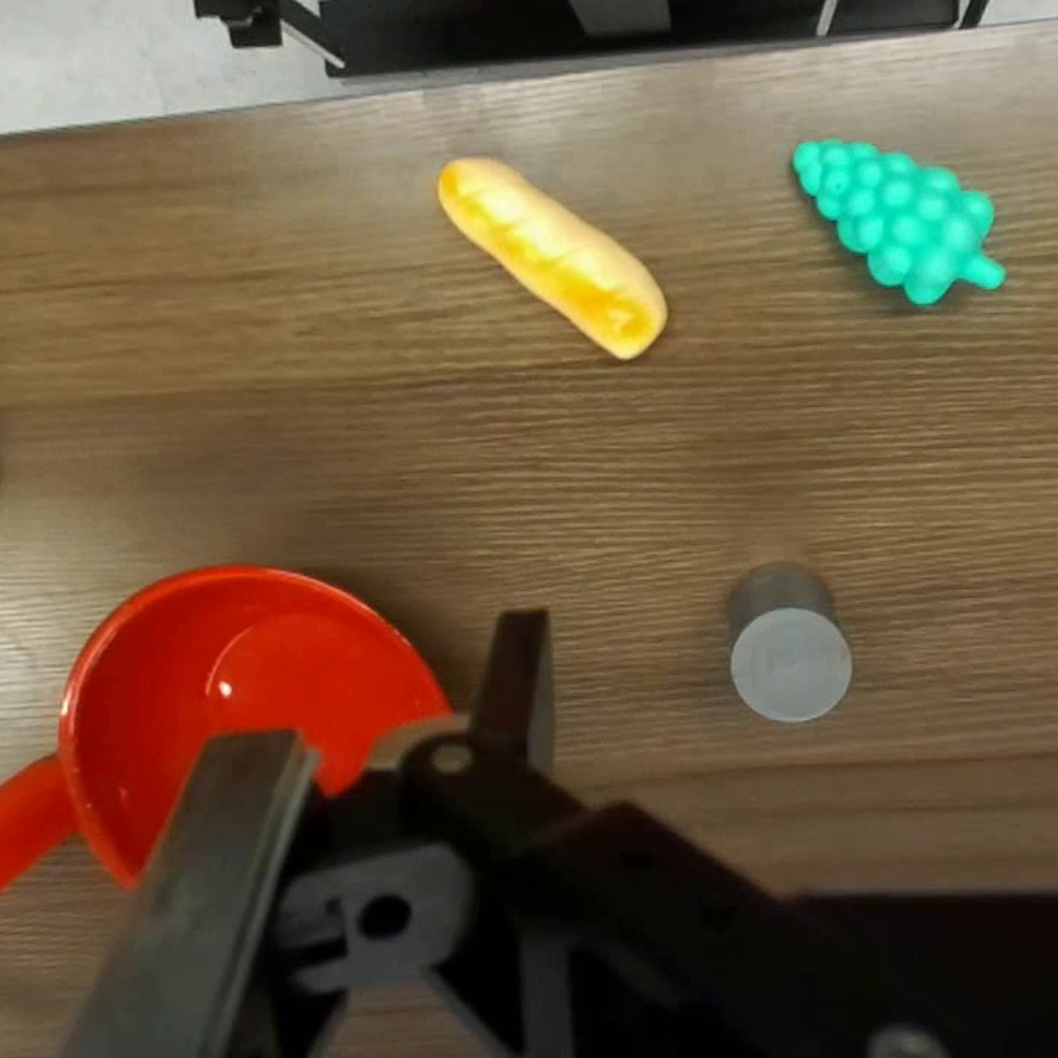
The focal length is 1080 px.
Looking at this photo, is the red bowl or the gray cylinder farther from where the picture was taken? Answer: red bowl
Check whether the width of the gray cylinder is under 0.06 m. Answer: Yes.
